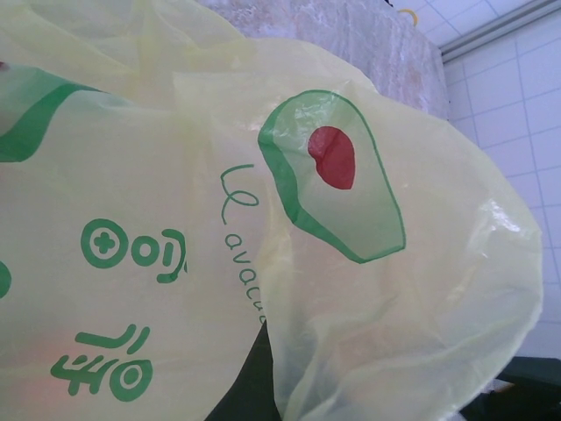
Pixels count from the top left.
What depth does the camera see the surface at (512, 401) at (metres)? Return JSON. Answer: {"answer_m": 0.186}
How far is it from the surface at (532, 157) over to the surface at (510, 60) (metres)? Return JSON. Answer: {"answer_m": 0.202}
What depth does the camera see the surface at (532, 157) at (metres)? Return JSON. Answer: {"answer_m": 0.643}
Is the camera more than 0.45 m away from the surface at (193, 227)? Return JSON. Answer: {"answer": false}
